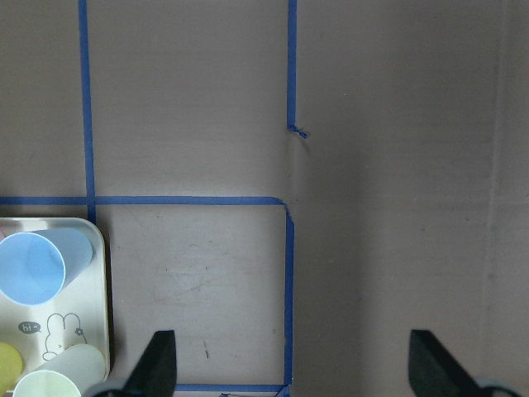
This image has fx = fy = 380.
fingertips—the light blue cup @ [41, 260] distance, in centimetres? Digits only.

40.0

